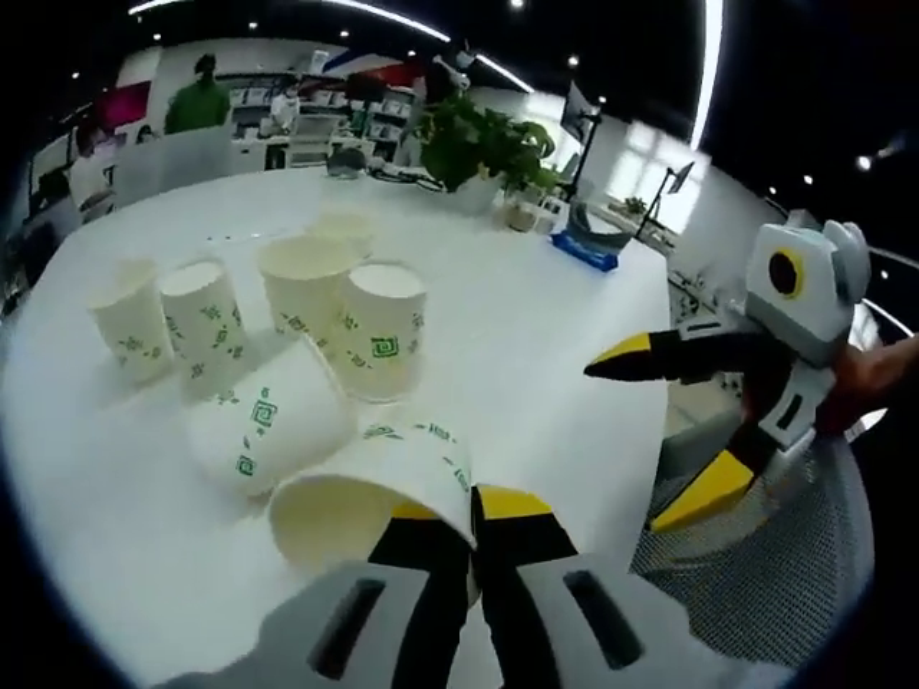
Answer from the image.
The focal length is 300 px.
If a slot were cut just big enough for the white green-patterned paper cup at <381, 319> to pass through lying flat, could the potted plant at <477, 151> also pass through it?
no

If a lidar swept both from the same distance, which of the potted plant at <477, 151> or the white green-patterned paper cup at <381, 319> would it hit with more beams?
the potted plant

